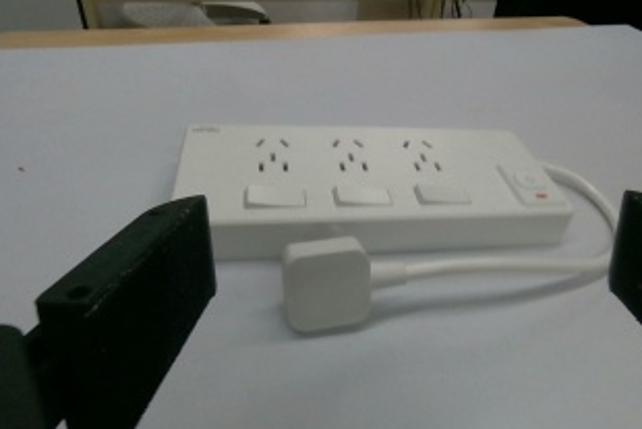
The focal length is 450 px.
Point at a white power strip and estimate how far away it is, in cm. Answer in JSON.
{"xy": [404, 189], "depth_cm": 24.2}
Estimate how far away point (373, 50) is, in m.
0.457
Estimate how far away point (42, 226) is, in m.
0.221
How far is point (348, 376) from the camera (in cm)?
18.1
